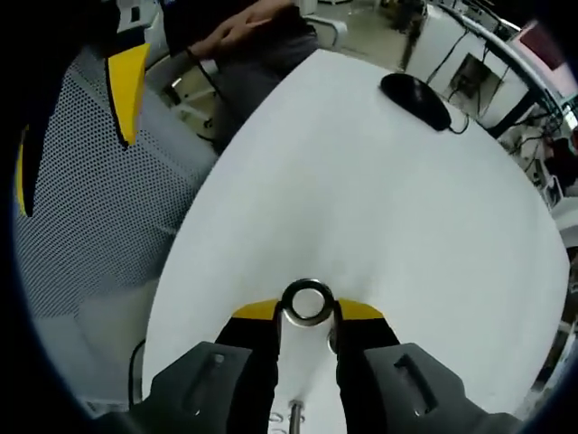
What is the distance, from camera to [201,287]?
0.158m

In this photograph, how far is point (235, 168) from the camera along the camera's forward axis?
0.185 meters

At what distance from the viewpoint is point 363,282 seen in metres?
0.155

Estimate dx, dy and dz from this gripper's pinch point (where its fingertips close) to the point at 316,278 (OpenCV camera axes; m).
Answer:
(0.003, -0.003, 0.030)

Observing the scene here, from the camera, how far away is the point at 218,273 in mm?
161

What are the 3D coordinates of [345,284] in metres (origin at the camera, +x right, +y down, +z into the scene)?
(0.039, 0.058, 0.155)

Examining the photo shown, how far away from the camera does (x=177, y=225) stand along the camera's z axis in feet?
0.645

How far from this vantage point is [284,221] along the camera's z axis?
0.170m

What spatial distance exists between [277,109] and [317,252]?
0.169 metres

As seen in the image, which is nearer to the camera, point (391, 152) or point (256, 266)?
point (256, 266)

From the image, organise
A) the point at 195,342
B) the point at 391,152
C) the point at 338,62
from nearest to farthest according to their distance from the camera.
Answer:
the point at 195,342
the point at 391,152
the point at 338,62

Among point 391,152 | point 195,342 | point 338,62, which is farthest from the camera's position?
point 338,62

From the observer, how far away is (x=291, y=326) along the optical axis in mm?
148

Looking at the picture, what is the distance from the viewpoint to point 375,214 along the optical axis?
168mm

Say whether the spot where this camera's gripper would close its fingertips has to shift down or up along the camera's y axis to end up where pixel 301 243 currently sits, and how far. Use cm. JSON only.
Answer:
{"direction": "up", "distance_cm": 3.3}

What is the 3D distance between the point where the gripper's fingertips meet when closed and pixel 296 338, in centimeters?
5.6

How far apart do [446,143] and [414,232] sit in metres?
0.145

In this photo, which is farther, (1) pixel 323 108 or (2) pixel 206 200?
(1) pixel 323 108

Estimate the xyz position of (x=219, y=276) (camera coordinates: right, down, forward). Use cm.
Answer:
(-7.5, 5.4, 16.0)

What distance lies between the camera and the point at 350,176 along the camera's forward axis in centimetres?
17.8

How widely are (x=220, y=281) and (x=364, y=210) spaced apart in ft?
0.486

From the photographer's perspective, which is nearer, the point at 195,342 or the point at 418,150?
the point at 195,342

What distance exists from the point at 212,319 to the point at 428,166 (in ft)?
0.917

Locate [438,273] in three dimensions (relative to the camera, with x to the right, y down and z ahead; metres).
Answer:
(0.141, 0.057, 0.152)

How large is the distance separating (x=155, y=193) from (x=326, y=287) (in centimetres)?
18.4

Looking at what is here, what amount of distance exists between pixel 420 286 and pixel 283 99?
10.28 inches

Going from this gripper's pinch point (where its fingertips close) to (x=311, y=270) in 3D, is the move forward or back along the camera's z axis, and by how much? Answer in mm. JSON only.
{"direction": "forward", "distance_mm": 32}
